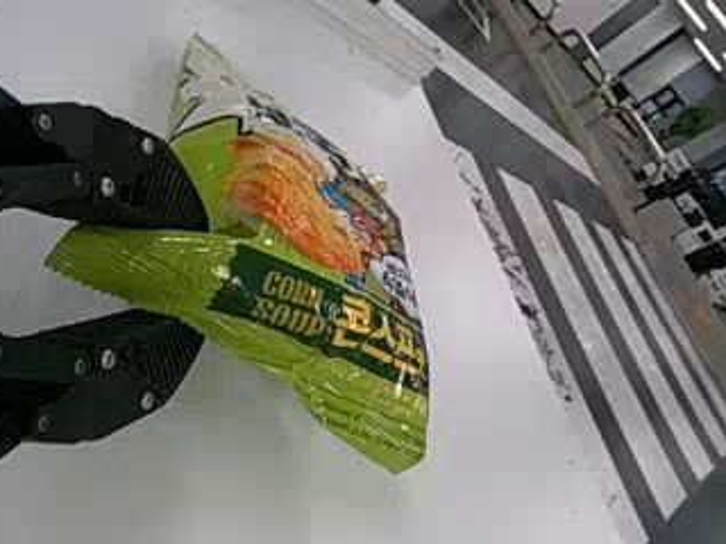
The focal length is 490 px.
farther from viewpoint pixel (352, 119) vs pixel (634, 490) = pixel (634, 490)
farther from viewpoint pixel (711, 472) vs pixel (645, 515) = pixel (711, 472)
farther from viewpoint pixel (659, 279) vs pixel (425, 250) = pixel (659, 279)
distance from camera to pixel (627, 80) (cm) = 1283
